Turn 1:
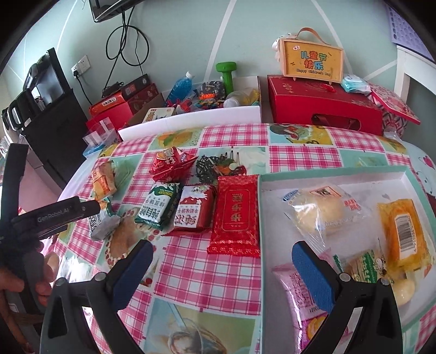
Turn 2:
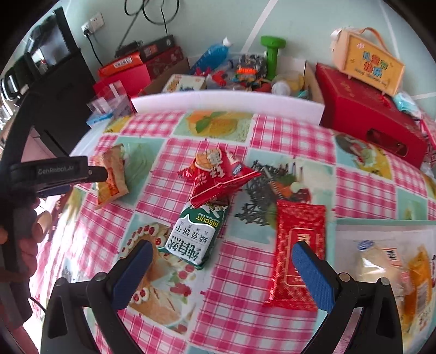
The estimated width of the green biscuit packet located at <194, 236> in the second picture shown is 4.2 centimetres.
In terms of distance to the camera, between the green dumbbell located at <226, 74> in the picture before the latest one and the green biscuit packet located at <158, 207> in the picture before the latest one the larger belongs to the green dumbbell.
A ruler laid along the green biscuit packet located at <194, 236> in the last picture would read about 6.0 centimetres.
